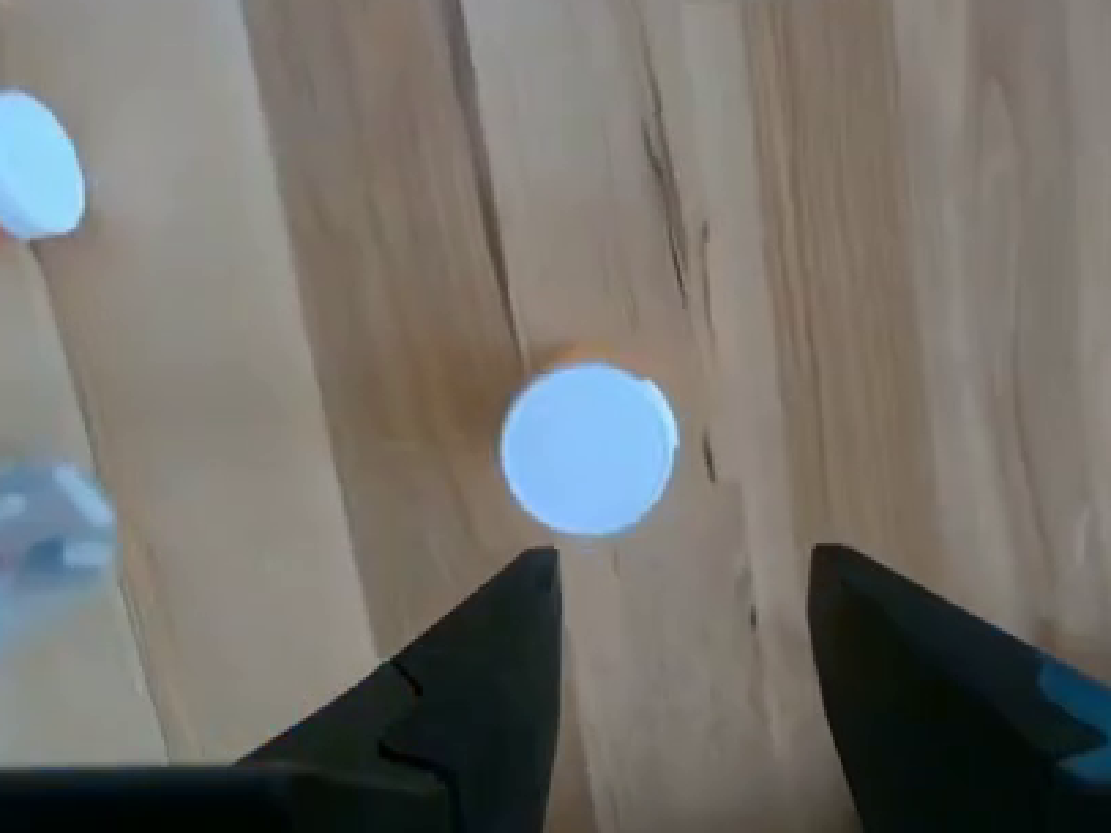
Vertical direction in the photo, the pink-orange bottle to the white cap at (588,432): down.
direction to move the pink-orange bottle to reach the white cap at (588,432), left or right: right
